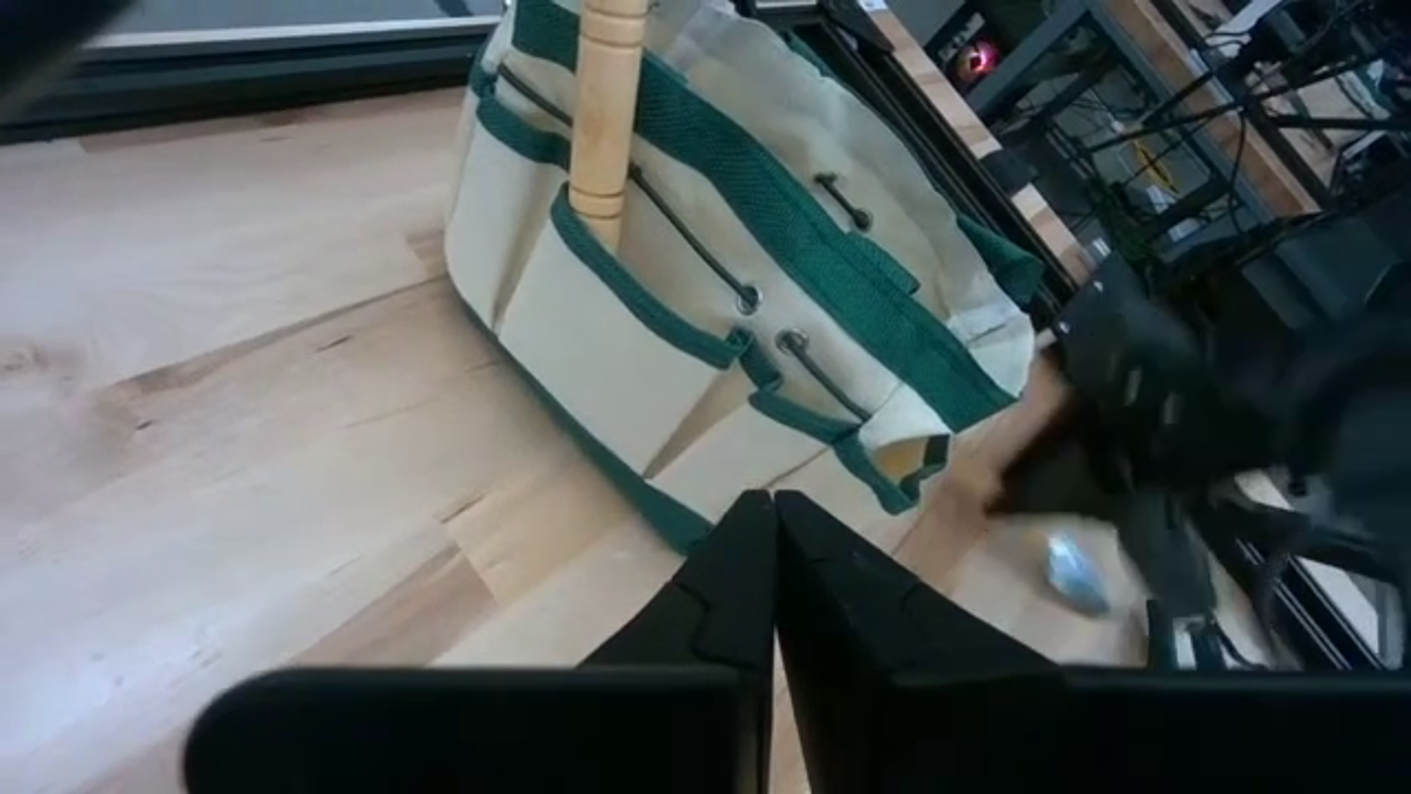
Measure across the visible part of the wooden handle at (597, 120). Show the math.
Actual size ≈ 1.7 cm
Endpoints: (575, 118), (632, 125)
Size in pixels = √((632 - 575)² + (125 - 118)²) = 57 px
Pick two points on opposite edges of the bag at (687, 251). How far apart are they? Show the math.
Actual size ≈ 20.8 cm
Endpoints: (479, 63), (934, 474)
Size in pixels = √((934 - 479)² + (474 - 63)²) = 613 px
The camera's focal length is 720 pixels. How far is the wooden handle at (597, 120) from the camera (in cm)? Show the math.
Depth = focal length · actual size / size in pixels = 720 · 1.7 / 57 = 21.5 cm
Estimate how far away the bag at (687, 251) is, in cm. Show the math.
Depth = focal length · actual size / size in pixels = 720 · 20.8 / 613 = 24.4 cm
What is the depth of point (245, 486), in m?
0.243
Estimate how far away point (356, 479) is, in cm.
26.4
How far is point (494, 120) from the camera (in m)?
0.241
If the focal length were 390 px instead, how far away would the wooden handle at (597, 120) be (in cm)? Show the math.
Depth = focal length · actual size / size in pixels = 390 · 1.7 / 57 = 11.6 cm
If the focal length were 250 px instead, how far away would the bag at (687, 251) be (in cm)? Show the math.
Depth = focal length · actual size / size in pixels = 250 · 20.8 / 613 = 8.5 cm
